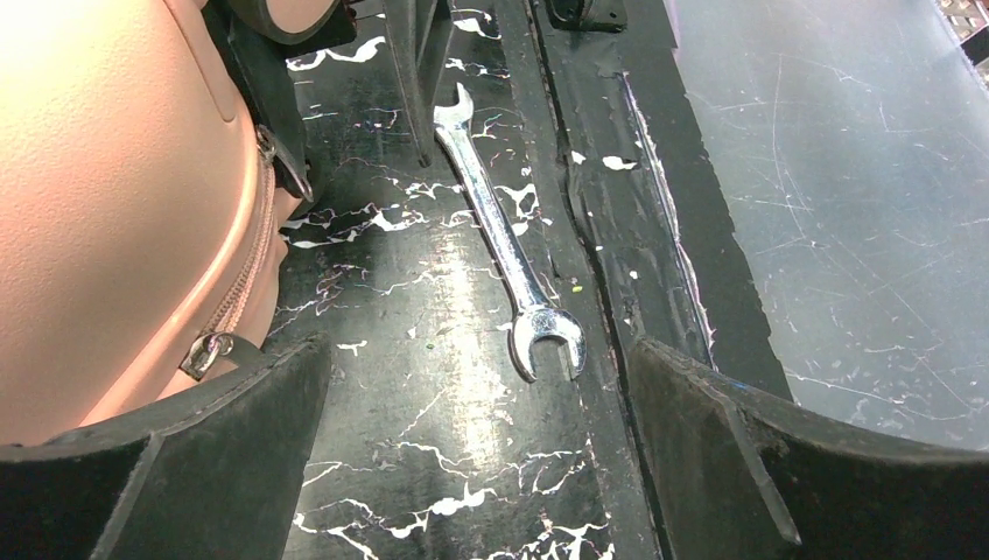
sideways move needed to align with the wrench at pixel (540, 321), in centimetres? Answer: I'd say 3.6 centimetres to the right.
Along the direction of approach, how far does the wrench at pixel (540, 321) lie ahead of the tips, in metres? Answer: It's 0.100 metres.
